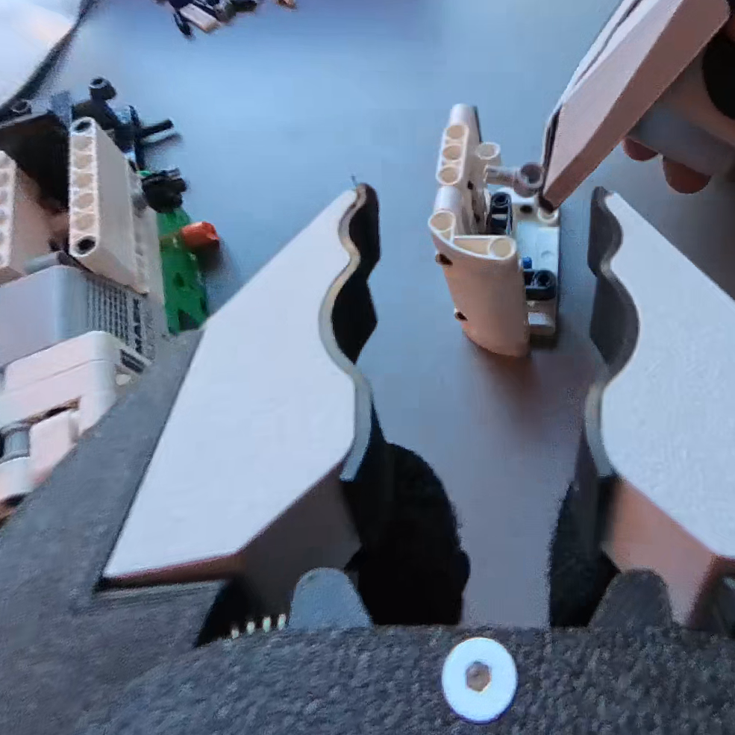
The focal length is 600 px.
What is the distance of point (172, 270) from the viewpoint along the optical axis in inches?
8.34

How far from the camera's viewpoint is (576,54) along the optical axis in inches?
9.27

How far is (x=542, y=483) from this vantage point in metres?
0.172

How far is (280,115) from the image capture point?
26.8 cm

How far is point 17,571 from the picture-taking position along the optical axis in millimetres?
74

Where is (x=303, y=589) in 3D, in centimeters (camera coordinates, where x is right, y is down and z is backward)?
(-0.5, 2.0, -6.6)

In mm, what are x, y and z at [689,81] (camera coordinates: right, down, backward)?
(84, -75, -135)

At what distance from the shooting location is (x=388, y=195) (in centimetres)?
23.1

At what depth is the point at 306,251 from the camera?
11.3 centimetres

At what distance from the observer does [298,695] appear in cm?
5.6

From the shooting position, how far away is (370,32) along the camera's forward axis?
0.910 feet
